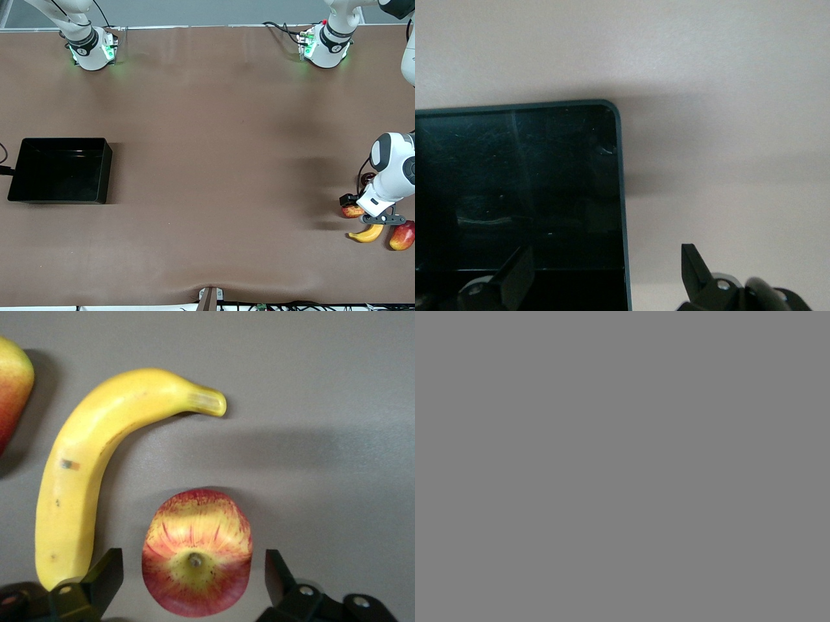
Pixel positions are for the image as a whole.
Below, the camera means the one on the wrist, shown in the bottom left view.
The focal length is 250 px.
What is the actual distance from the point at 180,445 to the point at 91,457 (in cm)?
6.4

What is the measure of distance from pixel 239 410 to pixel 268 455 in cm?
4.0

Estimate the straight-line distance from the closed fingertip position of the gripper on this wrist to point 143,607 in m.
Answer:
0.082

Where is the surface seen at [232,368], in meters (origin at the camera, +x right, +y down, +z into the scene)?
(0.017, -0.076, 0.189)

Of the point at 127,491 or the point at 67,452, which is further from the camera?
the point at 127,491

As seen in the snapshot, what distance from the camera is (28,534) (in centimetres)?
20.8

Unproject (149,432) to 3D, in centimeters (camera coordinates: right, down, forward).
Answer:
(-4.8, -2.9, 19.6)

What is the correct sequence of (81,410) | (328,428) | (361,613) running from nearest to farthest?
1. (361,613)
2. (81,410)
3. (328,428)

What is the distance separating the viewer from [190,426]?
7.65 inches

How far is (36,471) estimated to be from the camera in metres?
0.204

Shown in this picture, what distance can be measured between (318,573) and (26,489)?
245 millimetres

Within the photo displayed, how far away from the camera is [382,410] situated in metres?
0.185

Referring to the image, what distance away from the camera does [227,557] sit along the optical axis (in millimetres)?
135

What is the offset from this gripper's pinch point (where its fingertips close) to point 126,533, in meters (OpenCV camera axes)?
(-0.057, -0.010, 0.039)

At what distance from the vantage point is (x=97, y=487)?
0.183 m

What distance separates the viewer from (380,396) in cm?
18.4

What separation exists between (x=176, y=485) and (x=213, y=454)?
3.8 cm

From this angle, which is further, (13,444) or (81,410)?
(13,444)

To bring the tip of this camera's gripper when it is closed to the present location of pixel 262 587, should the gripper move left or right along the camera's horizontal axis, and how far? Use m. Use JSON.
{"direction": "right", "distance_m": 0.052}

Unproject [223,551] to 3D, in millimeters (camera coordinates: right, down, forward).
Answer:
(7, 44, 134)

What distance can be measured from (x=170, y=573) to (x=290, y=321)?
7.53 inches

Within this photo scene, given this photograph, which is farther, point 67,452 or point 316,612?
point 67,452

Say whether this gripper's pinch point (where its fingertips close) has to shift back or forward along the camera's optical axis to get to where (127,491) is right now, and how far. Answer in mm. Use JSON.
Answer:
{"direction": "forward", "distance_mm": 37}

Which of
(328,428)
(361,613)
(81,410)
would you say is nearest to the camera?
(361,613)

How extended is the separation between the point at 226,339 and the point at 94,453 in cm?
12.6

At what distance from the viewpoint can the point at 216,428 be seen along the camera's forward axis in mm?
193

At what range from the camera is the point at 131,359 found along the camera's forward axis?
0.193 metres
